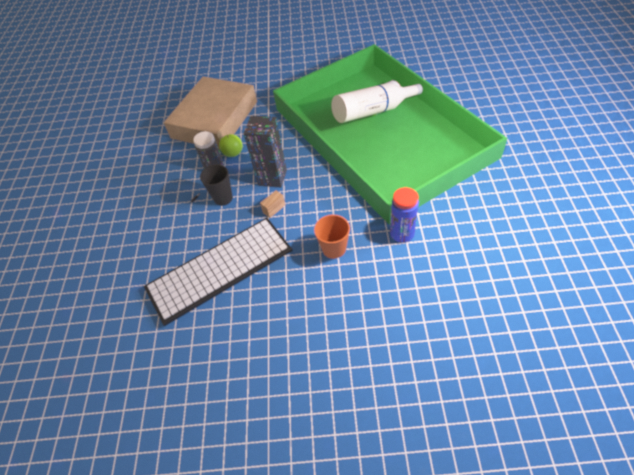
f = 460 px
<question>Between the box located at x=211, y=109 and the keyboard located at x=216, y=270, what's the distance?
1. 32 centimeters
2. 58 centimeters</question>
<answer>2</answer>
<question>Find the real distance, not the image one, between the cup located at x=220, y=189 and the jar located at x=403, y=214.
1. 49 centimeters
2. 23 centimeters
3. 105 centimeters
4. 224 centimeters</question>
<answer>1</answer>
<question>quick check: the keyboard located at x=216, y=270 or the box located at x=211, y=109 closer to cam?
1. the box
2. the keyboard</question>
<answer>2</answer>
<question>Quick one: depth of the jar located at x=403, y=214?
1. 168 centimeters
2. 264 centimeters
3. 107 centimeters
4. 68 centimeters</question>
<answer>3</answer>
